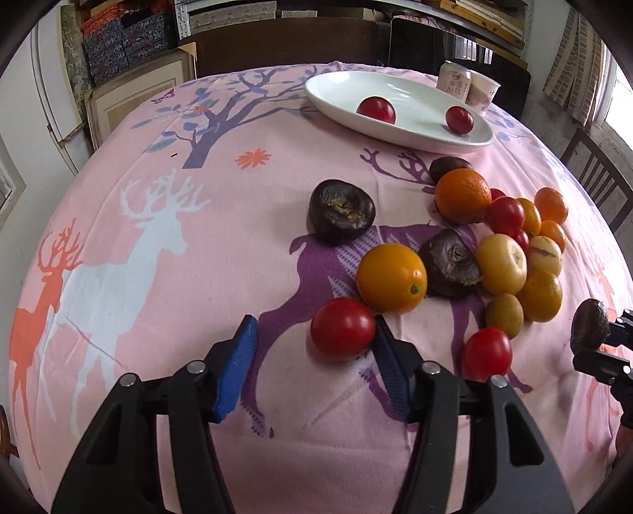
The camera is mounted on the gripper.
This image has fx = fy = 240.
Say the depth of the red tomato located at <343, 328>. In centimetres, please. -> Around 10.1 cm.
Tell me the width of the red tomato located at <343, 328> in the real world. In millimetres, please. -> roughly 30 mm
